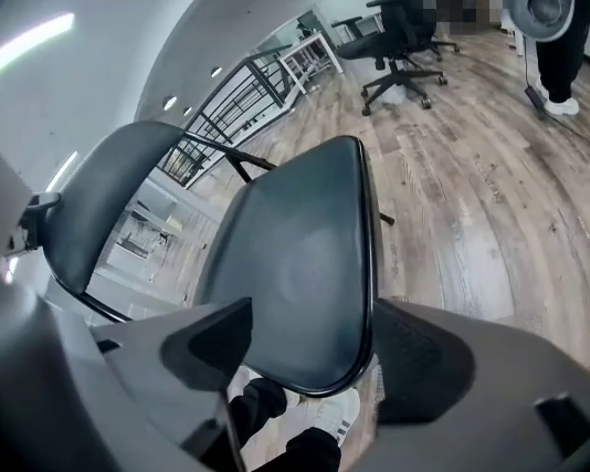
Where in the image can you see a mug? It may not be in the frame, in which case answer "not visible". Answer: not visible
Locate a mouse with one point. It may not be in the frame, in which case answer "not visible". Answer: not visible
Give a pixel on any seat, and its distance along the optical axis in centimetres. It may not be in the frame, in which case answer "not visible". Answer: (x=299, y=262), 19.8 centimeters
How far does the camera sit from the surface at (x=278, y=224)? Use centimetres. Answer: 25.4 centimeters
